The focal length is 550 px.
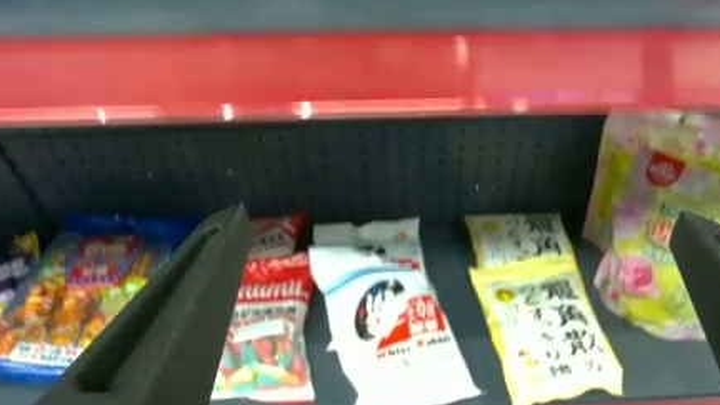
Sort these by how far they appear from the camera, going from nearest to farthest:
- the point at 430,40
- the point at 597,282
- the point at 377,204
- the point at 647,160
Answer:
the point at 430,40, the point at 647,160, the point at 597,282, the point at 377,204

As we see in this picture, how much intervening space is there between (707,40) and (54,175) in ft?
2.21

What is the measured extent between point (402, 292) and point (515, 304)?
0.425ft

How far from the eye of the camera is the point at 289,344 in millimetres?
565

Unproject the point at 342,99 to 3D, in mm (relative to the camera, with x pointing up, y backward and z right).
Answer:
(49, -274, -7)

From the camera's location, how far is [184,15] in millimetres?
278

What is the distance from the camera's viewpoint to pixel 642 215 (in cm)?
53.0

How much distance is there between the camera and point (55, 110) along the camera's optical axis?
28.5 cm

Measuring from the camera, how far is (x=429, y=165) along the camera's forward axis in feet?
2.16

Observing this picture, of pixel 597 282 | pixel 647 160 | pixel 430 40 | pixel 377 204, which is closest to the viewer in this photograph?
pixel 430 40

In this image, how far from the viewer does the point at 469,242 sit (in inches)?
26.56

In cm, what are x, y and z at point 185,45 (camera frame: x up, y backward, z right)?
(7.2, -27.2, -7.9)

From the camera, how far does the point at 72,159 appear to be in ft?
2.19

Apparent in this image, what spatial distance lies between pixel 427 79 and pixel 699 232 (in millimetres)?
180

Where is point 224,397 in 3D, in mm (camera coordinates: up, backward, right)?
(-188, -531, -128)

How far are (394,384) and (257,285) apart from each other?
7.53 inches

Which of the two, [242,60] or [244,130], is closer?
[242,60]

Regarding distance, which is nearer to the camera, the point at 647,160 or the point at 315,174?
the point at 647,160

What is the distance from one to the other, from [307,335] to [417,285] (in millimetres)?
131

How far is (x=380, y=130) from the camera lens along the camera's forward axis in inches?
24.89

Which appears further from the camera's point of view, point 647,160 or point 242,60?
point 647,160

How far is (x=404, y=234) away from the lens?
683 millimetres

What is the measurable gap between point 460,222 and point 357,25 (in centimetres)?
46.7
